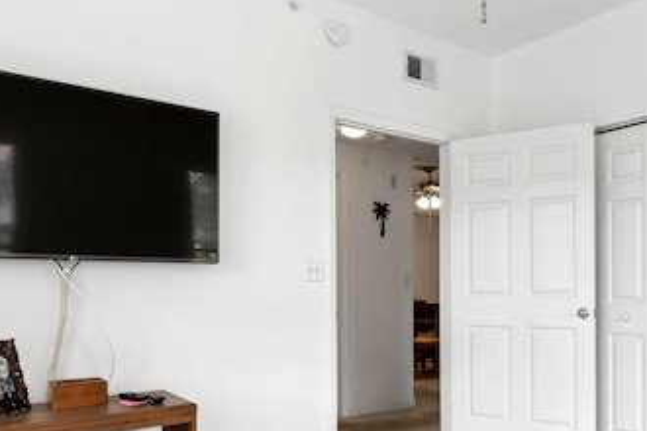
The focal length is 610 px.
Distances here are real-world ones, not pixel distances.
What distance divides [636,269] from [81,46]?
3.03 meters

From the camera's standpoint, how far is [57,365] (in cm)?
260

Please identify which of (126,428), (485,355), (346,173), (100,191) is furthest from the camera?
(346,173)

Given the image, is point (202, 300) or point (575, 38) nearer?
point (202, 300)

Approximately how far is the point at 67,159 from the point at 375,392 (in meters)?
3.40

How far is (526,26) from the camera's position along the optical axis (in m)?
3.83

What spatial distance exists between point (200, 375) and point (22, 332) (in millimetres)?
780

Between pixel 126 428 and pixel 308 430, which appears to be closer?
pixel 126 428

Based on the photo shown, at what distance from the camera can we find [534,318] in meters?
3.55

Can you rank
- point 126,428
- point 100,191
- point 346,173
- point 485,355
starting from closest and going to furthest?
point 126,428 → point 100,191 → point 485,355 → point 346,173

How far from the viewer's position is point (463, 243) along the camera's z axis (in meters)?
3.93

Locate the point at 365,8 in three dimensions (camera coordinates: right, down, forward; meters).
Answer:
(0.27, -1.19, 3.70)

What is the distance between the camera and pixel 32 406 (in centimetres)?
239

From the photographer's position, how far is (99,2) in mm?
2916

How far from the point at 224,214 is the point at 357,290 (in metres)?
2.29

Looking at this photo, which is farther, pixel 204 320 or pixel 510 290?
pixel 510 290

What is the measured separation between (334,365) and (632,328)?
1736 mm

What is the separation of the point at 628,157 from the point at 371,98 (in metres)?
1.54

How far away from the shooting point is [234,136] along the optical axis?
3.19m

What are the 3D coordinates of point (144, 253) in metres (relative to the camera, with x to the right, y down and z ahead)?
(-0.76, 0.18, 2.73)

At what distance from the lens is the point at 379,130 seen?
375cm

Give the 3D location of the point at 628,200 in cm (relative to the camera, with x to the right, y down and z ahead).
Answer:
(178, -9, 338)

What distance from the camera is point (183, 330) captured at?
2910mm
